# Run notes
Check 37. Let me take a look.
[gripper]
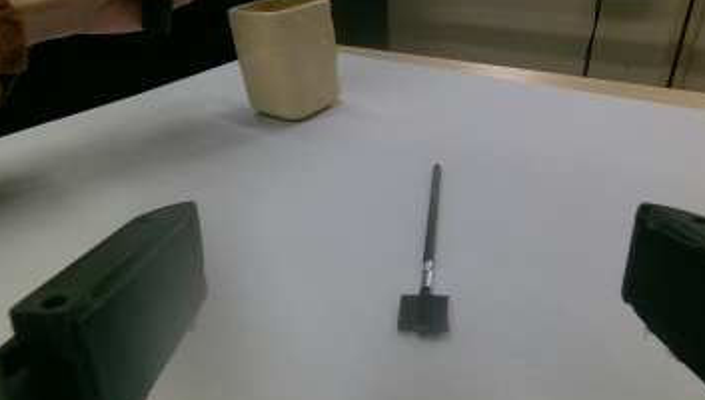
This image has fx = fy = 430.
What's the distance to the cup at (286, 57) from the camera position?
roughly 41 cm

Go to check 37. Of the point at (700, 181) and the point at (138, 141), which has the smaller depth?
the point at (700, 181)

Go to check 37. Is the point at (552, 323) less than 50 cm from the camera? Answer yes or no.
yes

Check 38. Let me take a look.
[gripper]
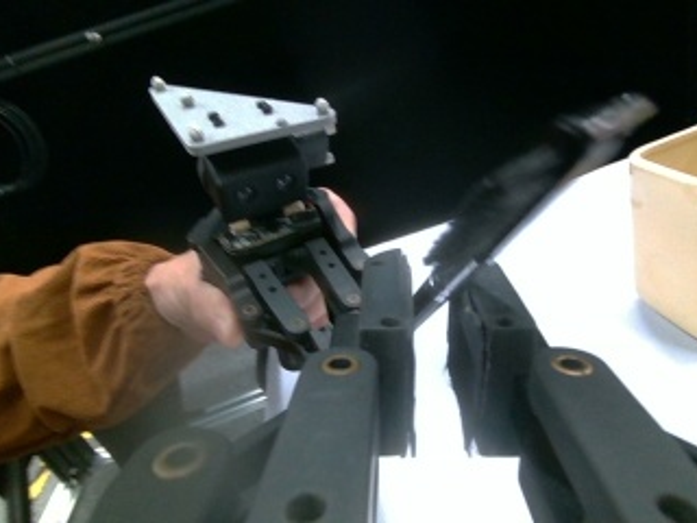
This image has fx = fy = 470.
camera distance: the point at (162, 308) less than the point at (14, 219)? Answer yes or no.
yes

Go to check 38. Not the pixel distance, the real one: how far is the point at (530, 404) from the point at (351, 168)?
roughly 77 cm

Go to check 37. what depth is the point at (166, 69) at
roughly 92 cm

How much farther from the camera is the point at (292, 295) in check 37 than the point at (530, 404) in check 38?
18 cm

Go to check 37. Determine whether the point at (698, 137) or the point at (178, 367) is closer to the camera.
the point at (178, 367)

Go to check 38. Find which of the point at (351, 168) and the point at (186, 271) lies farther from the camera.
the point at (351, 168)

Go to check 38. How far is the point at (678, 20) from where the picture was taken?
roughly 78 cm

